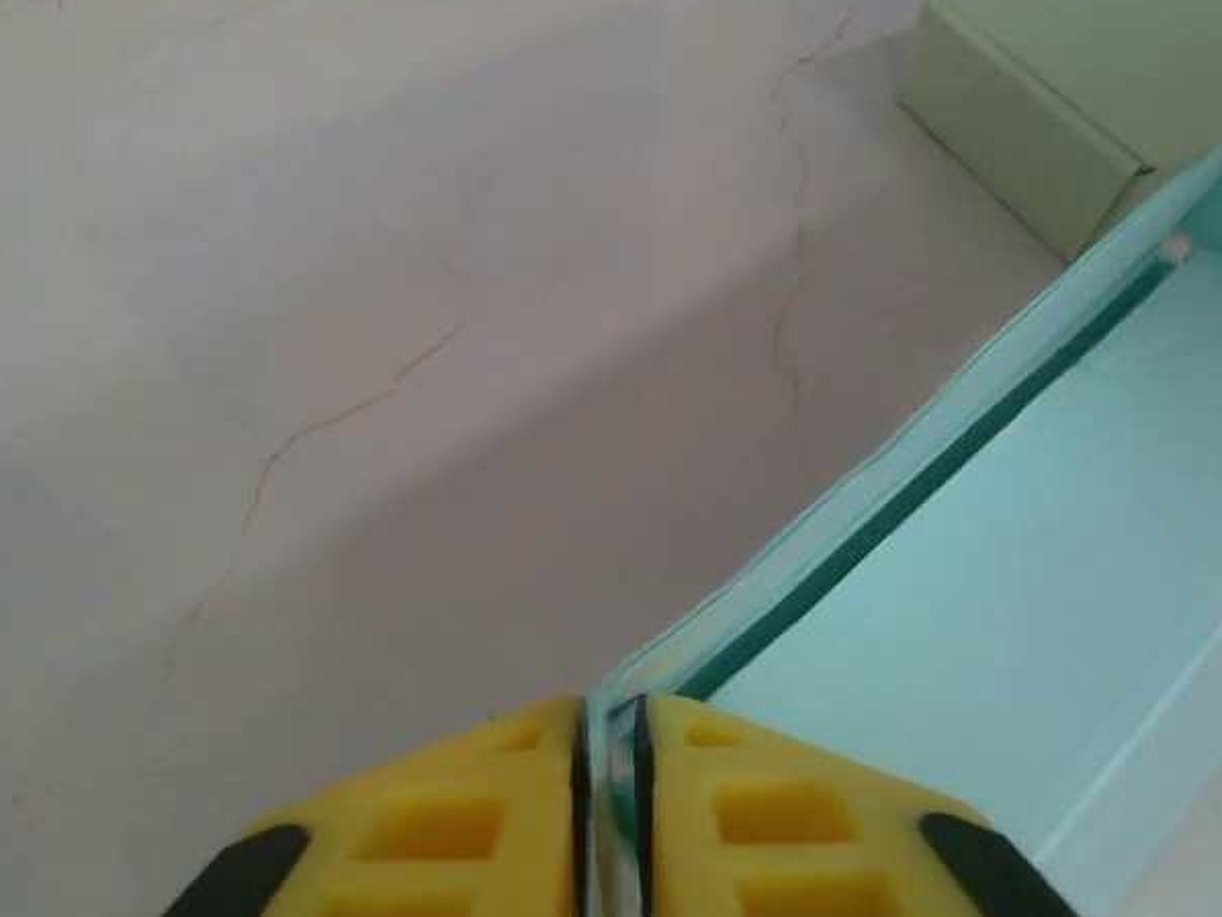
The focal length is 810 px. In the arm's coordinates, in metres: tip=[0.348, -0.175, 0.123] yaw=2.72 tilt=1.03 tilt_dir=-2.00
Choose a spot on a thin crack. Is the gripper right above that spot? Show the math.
Thin crack: at (412, 365)
Spot straight below the gripper: (615, 845)
Offset right in the picture ≈ -0.062 m
Offset up in the picture ≈ 0.136 m
Picture right, in the arm's axes = (cos(yaw), sin(yaw)) = (cos(2.72), sin(2.72)) = (-0.912, 0.409)
Picture up, in the arm's axes = (-sin(yaw), cos(yaw)) = (-0.409, -0.912)
Move = offset right × picture right + offset up × picture up = -0.062 × (-0.912, 0.409) + 0.136 × (-0.409, -0.912) = (0.001, -0.149) m
Target = tip + move = (0.348, -0.175) + (0.001, -0.149) = (0.349, -0.324) m
Length of the move = √(0.001² + (-0.149)²) = 0.149 m
Lined up (within 0.02 m)? 0.149 ≥ 0.02, so no
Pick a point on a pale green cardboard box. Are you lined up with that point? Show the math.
Pale green cardboard box: at (1085, 74)
Spot straight below the gripper: (615, 845)
Offset right in the picture ≈ 0.155 m
Offset up in the picture ≈ 0.217 m
Picture right, in the arm's axes = (cos(yaw), sin(yaw)) = (cos(2.72), sin(2.72)) = (-0.912, 0.409)
Picture up, in the arm's axes = (-sin(yaw), cos(yaw)) = (-0.409, -0.912)
Move = offset right × picture right + offset up × picture up = 0.155 × (-0.912, 0.409) + 0.217 × (-0.409, -0.912) = (-0.230, -0.135) m
Target = tip + move = (0.348, -0.175) + (-0.230, -0.135) = (0.118, -0.310) m
Length of the move = √((-0.230)² + (-0.135)²) = 0.267 m
Lined up (within 0.02 m)? 0.267 ≥ 0.02, so no
